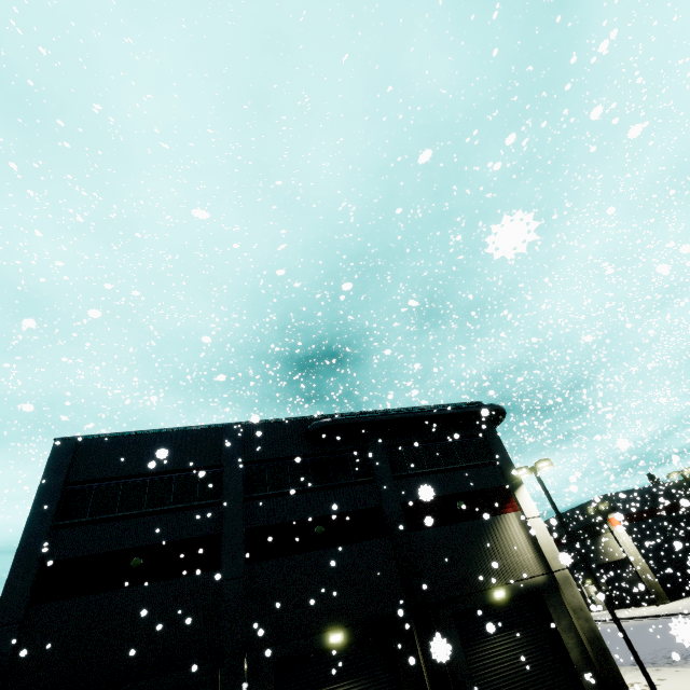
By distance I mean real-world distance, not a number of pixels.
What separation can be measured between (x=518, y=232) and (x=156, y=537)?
63.4ft

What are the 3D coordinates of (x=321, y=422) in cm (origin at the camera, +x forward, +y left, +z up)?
(1953, 131, -436)

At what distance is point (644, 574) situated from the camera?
38.5 m

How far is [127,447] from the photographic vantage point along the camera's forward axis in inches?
701

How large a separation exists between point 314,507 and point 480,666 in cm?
975

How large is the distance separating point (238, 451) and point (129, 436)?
5724 mm

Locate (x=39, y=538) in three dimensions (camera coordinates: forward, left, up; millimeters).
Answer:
(14578, 12915, -8177)

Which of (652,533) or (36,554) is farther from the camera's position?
(652,533)

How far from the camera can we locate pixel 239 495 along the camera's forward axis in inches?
675

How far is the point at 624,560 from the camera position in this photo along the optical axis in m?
40.8

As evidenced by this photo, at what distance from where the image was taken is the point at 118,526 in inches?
612

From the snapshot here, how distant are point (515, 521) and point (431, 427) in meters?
6.67

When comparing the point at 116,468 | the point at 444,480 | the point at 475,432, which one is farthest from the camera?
the point at 475,432

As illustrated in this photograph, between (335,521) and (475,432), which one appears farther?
(475,432)

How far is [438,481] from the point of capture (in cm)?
1983

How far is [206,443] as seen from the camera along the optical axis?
18719mm

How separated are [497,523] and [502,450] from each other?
456cm

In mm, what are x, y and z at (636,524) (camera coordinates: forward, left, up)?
(41219, -34843, -21447)

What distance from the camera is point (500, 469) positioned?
21.0 meters

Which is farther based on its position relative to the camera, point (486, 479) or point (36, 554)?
point (486, 479)

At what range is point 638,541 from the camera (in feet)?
130

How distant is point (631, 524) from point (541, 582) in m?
35.2

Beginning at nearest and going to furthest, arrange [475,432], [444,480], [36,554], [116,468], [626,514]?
[36,554]
[116,468]
[444,480]
[475,432]
[626,514]
